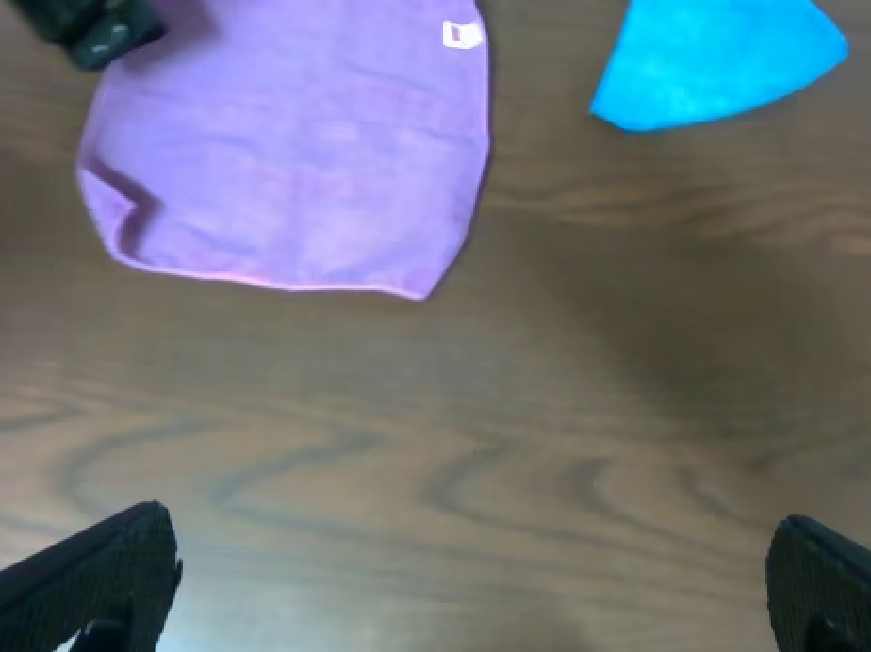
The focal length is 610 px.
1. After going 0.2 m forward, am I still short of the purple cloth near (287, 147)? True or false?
true
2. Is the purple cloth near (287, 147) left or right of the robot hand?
Easy: left.
